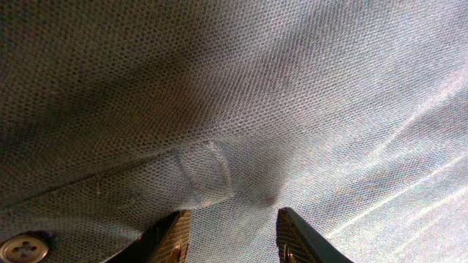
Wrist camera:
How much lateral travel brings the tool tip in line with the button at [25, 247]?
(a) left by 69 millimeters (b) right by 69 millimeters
(a)

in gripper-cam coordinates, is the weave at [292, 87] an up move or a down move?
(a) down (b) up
(b)

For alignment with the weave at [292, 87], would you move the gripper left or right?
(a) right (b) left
(a)

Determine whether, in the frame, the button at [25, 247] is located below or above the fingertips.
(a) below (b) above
(a)

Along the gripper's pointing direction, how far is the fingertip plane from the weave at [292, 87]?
13 millimeters.

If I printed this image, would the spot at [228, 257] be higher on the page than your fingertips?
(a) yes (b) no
(b)

